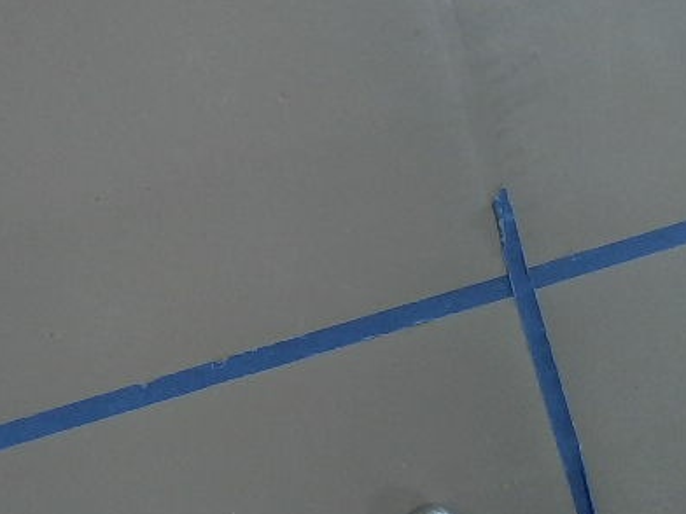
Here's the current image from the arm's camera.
camera to the point at 681,165 distance pls
=> approximately 37.2 centimetres
Estimate how far from the lens the point at 347,397 is.
=> approximately 34.2 centimetres
How far off is the point at 300,175 from whoever took this picture?
=> approximately 34.3 centimetres
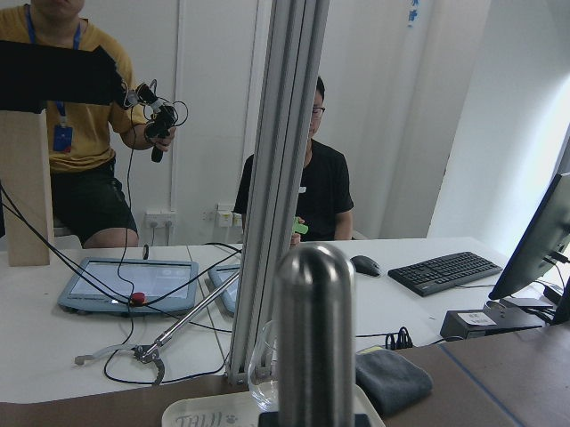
camera to the point at 92,132 distance pls
=> approximately 157.3 centimetres
Estimate how far from the lens the point at 406,125 is.
=> approximately 254.5 centimetres
How far off is the point at 102,182 from whoever took this picture?
=> approximately 147.0 centimetres
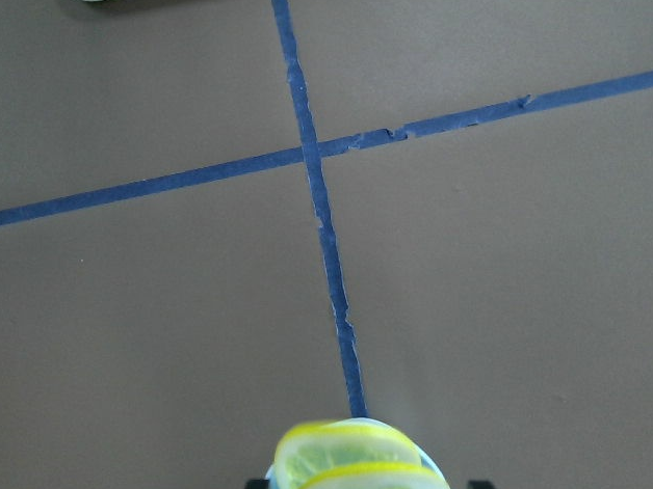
camera to the point at 357,274 distance pls
=> approximately 28.0 centimetres
Estimate how far from the lens the point at 350,380 is.
=> approximately 27.1 centimetres
How far off is the point at 416,293 from whoever took this picture?
=> approximately 27.5 centimetres
